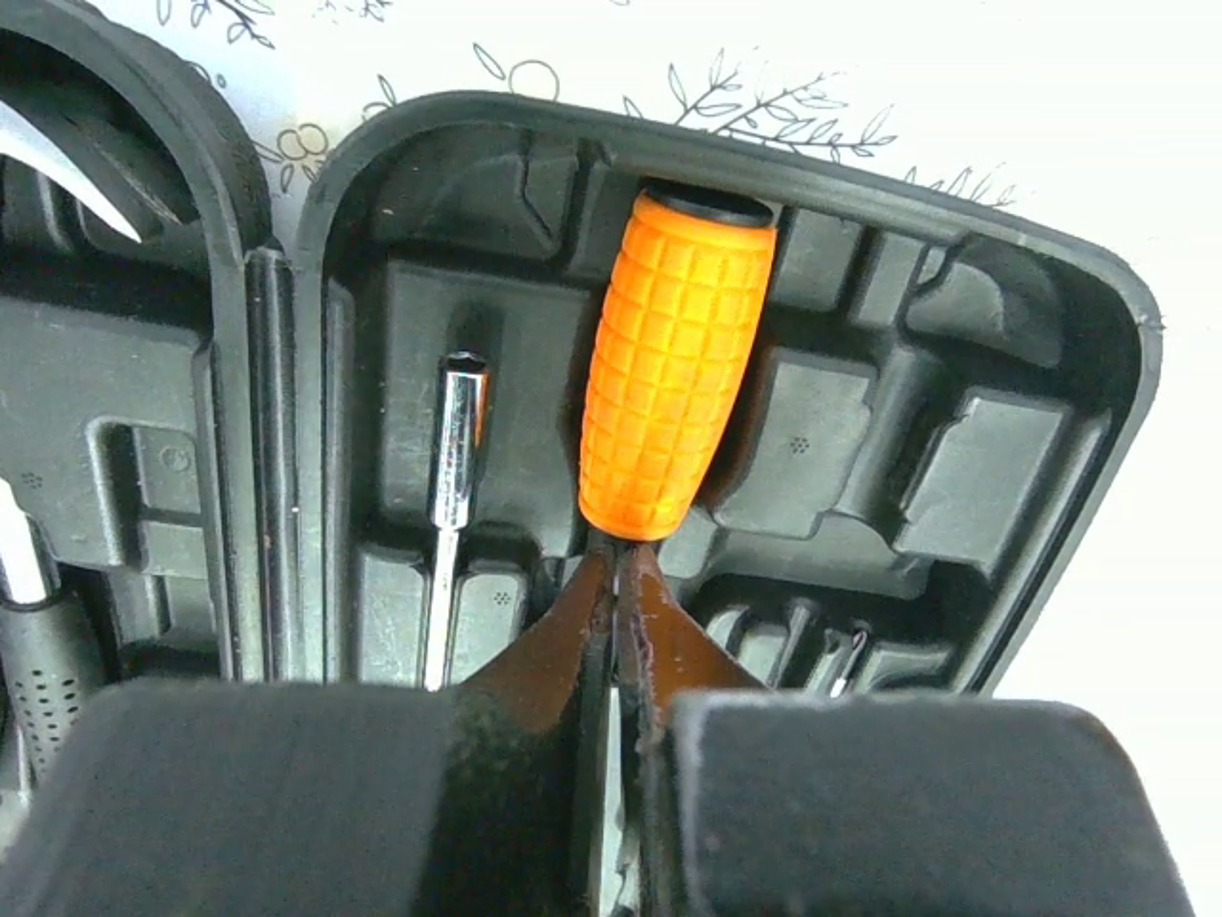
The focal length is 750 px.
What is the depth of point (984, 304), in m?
0.12
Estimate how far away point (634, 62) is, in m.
0.10
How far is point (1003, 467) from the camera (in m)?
0.12
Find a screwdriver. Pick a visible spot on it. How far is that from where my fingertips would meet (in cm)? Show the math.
Where the fingertips would meet: pixel (614, 561), depth ~ 14.9 cm
Screwdriver: pixel (694, 266), depth ~ 9.6 cm
Forward = object depth - fingertip depth = 9.6 - 14.9 = -5.3 cm
Right of the fingertips ~ 1.0 cm
Down from the fingertips ~ -4.4 cm
Total distance = sqrt(forward**2 + right**2 + down**2) = sqrt((-5.3)**2 + 1.0**2 + (-4.4)**2) = 7.0 cm
